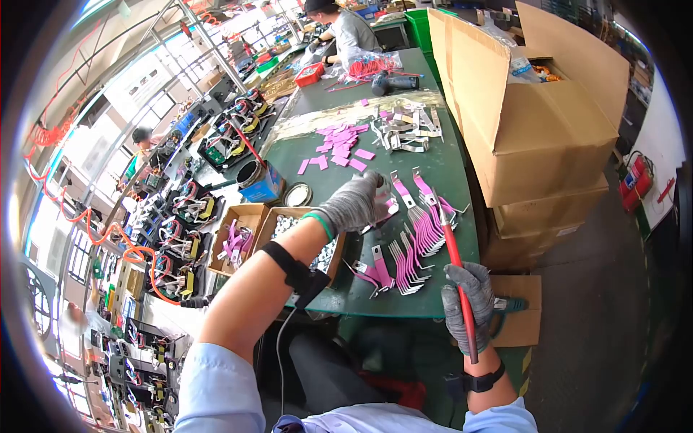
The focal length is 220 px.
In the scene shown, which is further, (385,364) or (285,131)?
(385,364)

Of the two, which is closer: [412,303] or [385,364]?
[412,303]

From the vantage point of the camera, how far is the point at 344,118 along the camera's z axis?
728 mm

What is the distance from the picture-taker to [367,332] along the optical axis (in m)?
1.038

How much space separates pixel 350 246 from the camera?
473mm

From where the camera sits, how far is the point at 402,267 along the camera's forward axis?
15.73 inches

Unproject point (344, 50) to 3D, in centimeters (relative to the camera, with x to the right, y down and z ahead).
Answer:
(-6.1, -107.6, 113.2)

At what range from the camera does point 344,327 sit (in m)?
1.061

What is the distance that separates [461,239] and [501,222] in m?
0.179

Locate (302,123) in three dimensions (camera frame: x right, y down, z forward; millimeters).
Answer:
(-205, -375, 811)

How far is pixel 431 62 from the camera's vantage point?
0.803m

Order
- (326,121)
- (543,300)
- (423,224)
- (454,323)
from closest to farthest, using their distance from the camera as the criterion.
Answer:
(454,323), (423,224), (326,121), (543,300)

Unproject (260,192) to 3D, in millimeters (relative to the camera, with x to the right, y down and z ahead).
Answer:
(-263, -70, 581)

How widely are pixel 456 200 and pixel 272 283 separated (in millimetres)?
389

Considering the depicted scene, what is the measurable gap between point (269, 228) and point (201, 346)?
0.387 metres

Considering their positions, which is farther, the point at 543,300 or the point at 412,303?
the point at 543,300

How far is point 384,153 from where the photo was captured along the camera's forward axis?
1.885ft

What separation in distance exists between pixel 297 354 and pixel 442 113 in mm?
860

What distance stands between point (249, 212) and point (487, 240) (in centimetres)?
74.0

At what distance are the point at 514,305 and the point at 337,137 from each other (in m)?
0.936

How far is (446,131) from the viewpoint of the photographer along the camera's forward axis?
0.545 metres

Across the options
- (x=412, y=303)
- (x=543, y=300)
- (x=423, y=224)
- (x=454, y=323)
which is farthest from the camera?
(x=543, y=300)

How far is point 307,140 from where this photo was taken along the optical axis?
2.395ft
